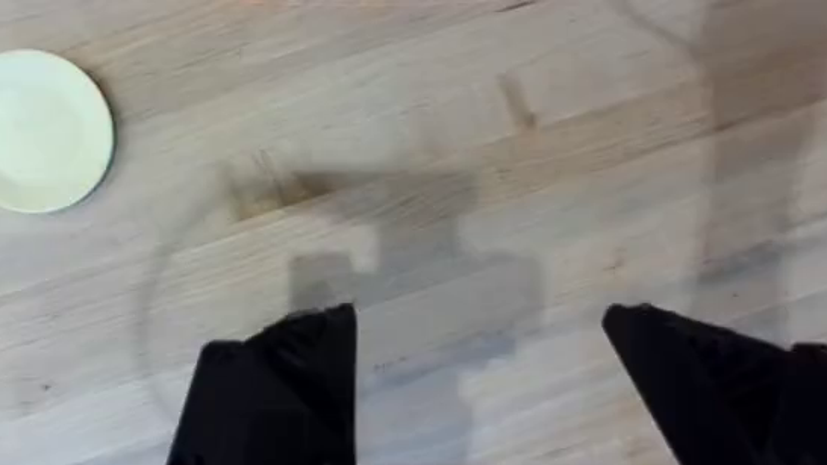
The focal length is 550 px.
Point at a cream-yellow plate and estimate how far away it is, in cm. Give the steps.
Position in the image: (32, 131)
Edges: (31, 49), (31, 212)
Apparent size = 212 - 49 = 163 px
Real size ≈ 11.6 cm
Distance from the camera = focal length · real size / apparent size = 550 · 11.6 / 163 = 39.1 cm
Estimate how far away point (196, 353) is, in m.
0.421
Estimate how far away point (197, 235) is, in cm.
41.3
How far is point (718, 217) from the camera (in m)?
0.429
